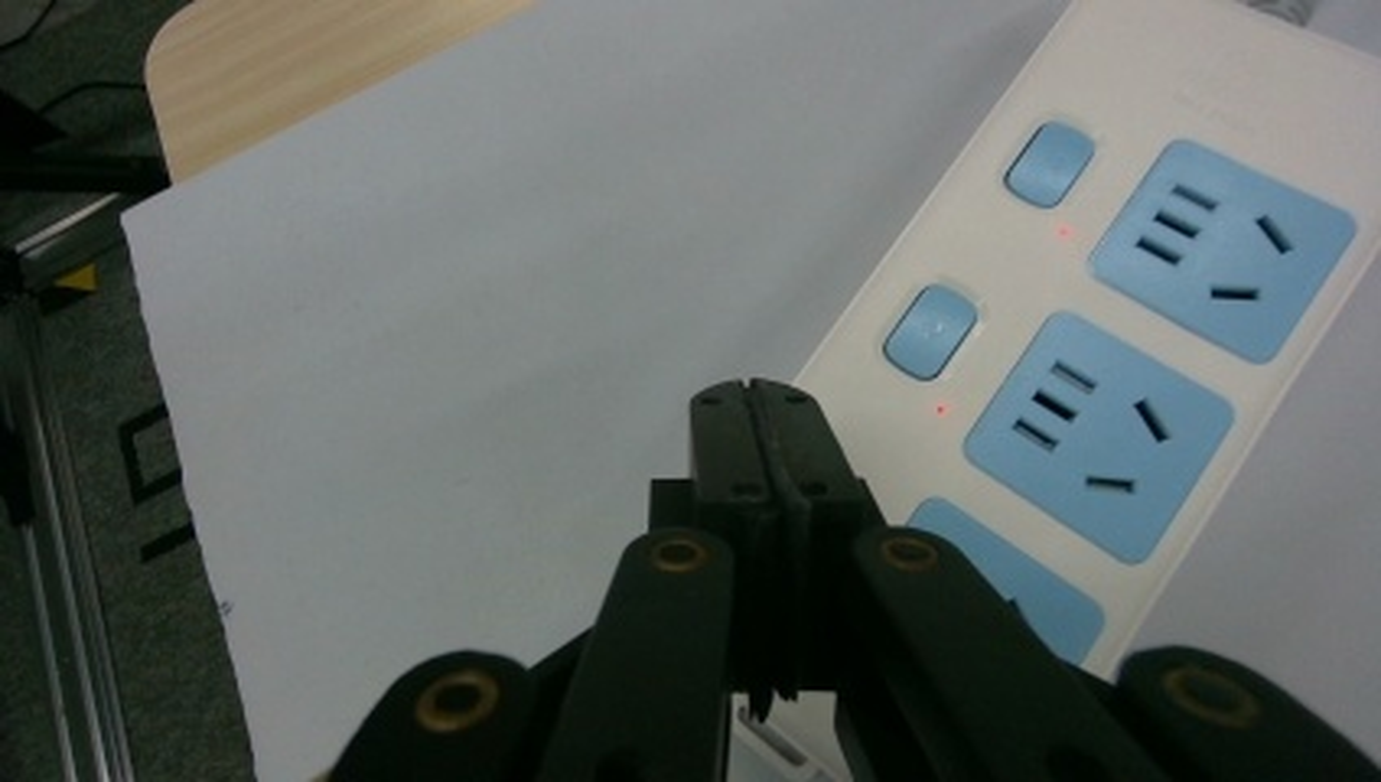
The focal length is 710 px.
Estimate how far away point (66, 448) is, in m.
1.073
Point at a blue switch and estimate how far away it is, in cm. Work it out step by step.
Position in the image: (1056, 154)
Opposite edges: (1028, 148), (1073, 181)
Span in pixels = sqrt((1073 - 1028)^2 + (181 - 148)^2) = 56 px
Physical span: about 1.1 cm
Distance = focal length * physical span / span in pixels = 710 * 1.1 / 56 = 13.9 cm
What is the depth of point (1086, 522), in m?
0.119
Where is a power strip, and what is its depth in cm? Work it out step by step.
Position in the image: (1053, 369)
Opposite edges: (941, 182), (1280, 397)
Span in pixels = sqrt((1280 - 941)^2 + (397 - 182)^2) = 401 px
Physical span: about 6.9 cm
Distance = focal length * physical span / span in pixels = 710 * 6.9 / 401 = 12.2 cm
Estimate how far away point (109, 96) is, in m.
1.249
